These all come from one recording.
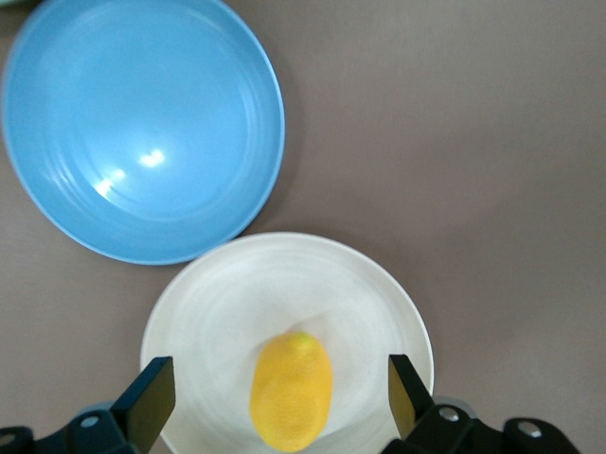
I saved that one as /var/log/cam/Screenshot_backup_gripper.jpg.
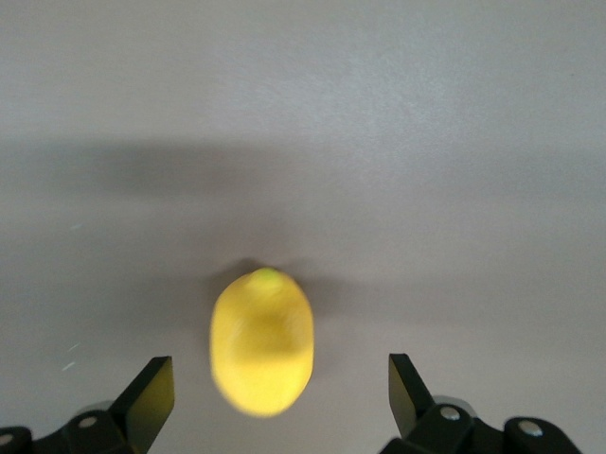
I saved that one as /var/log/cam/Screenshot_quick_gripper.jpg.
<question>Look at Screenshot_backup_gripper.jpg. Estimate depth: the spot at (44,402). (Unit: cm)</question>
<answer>31.6 cm</answer>
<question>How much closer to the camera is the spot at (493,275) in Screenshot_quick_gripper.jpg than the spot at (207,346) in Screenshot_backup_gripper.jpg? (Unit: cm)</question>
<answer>4.5 cm</answer>
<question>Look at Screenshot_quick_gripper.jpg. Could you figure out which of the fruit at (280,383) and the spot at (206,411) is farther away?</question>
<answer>the spot at (206,411)</answer>
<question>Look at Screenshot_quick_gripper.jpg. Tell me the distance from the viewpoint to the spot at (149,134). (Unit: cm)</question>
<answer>21.1 cm</answer>
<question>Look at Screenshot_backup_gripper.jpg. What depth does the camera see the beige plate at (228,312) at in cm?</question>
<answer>29.0 cm</answer>
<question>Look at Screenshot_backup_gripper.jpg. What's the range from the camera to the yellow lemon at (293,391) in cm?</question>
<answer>23.7 cm</answer>
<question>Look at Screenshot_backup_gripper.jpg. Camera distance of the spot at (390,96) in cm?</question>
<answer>27.0 cm</answer>
